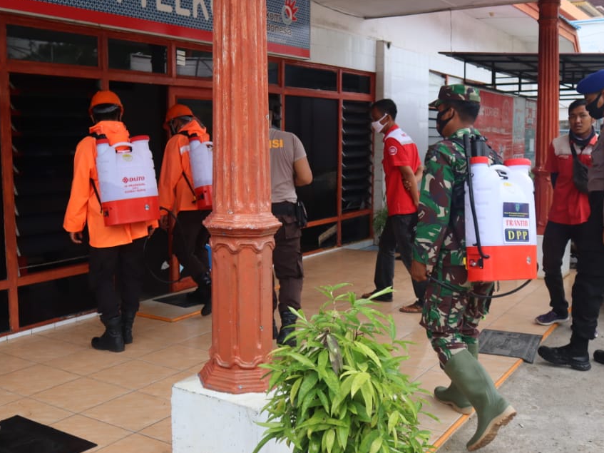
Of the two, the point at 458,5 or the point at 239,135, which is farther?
the point at 458,5

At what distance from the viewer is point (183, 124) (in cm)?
586

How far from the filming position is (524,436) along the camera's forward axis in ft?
13.2

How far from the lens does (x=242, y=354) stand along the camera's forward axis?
3087 millimetres

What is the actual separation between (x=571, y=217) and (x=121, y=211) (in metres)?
3.50

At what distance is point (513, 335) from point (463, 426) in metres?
1.99

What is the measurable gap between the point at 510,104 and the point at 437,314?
24.7ft

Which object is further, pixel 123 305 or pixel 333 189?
pixel 333 189

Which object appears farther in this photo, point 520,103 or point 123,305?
point 520,103

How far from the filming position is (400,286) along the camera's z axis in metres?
7.81

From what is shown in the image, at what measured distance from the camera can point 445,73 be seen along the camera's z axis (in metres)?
12.6

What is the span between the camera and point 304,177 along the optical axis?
5.50m

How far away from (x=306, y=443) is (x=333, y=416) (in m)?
0.15

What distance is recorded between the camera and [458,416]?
4.16 m

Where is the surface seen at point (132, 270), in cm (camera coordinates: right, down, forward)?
(-133, 35, 536)

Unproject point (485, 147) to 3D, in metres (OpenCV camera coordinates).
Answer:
(1.00, -0.43, 3.82)

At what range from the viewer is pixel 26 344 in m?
5.38

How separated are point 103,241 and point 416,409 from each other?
332 centimetres

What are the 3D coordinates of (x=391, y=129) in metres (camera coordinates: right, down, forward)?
(0.78, -0.86, 6.13)

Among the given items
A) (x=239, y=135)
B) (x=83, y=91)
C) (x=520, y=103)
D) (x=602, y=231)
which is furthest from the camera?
(x=520, y=103)

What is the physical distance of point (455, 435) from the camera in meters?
3.97

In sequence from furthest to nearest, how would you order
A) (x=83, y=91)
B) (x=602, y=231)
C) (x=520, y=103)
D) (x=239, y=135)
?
(x=520, y=103) → (x=83, y=91) → (x=602, y=231) → (x=239, y=135)

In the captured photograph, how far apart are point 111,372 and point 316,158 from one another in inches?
201
